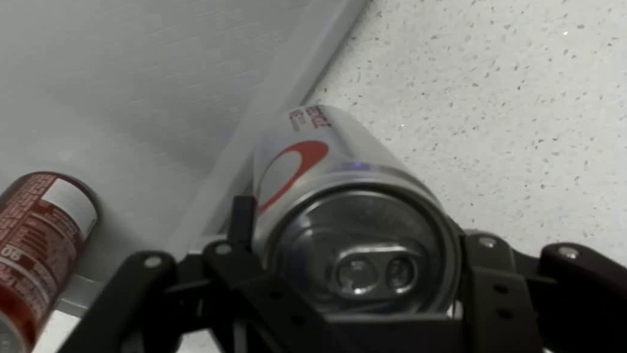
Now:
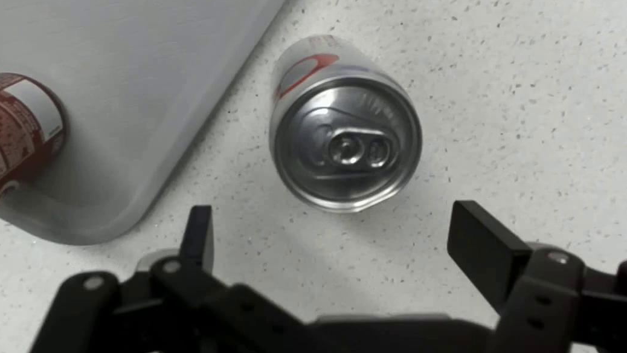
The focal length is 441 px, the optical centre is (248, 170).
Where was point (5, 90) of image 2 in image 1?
[43, 198]
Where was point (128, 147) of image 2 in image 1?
[161, 227]
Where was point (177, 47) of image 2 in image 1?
[203, 133]
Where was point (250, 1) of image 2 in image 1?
[273, 88]
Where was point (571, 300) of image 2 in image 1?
on the gripper
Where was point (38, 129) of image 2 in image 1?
[78, 231]
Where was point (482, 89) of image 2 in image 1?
[505, 146]
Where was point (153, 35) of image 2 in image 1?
[179, 124]
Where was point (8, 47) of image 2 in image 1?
[37, 147]
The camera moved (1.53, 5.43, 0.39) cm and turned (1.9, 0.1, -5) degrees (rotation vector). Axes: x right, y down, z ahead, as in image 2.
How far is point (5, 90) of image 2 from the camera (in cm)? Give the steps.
In image 1: (43, 198)
Lens distortion: small
Without the rotation = (43, 198) rotated by (-1.9, -0.1, 5) degrees = (39, 195)
Shift in y = 195 - 90 = 105 px
Pixels from centre = 195 - 170 = 25 px
Depth = (focal length * move down - pixels from centre * move ahead) / shift = (441 * 5.43 - 25 * 0.39) / 105 = (2394.63 - 9.75) / 105 = 2384.88 / 105 = 22.7 cm
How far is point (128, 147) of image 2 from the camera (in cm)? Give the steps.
In image 1: (161, 227)
Lens distortion: small
Without the rotation = (161, 227) rotated by (-1.9, -0.1, 5) degrees = (155, 234)
Shift in y = 234 - 147 = 87 px
Pixels from centre = 234 - 170 = 64 px
Depth = (focal length * move down - pixels from centre * move ahead) / shift = (441 * 5.43 - 64 * 0.39) / 87 = (2394.63 - 24.96) / 87 = 2369.67 / 87 = 27.2 cm
